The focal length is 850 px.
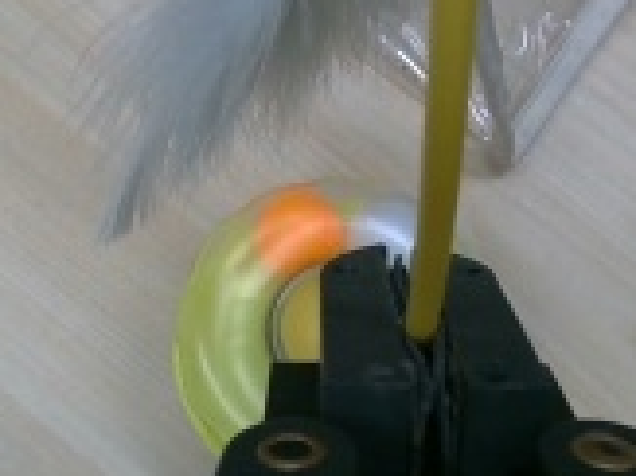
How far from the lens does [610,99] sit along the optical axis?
0.290 metres

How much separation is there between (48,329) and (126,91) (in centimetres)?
8.3

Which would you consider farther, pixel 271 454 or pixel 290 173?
pixel 290 173

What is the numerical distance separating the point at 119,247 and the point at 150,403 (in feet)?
0.172

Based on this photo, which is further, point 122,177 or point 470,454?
point 122,177

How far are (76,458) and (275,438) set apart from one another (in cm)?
21.7

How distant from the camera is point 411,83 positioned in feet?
0.945

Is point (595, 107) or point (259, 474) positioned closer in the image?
point (259, 474)

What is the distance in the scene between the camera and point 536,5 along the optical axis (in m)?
0.290

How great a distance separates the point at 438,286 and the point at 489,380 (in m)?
0.015

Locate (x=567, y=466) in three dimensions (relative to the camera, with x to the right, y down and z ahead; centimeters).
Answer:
(2.1, 1.9, 6.9)

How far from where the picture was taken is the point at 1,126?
286mm

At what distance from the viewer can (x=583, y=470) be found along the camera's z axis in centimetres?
6.9

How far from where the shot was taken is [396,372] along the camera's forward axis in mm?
83

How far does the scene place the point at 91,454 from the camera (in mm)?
273

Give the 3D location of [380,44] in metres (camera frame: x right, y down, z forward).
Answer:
(0.021, -0.064, 0.286)

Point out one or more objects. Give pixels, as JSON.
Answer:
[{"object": "orange ball", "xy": [298, 232]}, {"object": "white feather", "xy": [220, 33]}, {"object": "thin yellow wand", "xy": [458, 33]}]

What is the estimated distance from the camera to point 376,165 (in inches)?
11.24
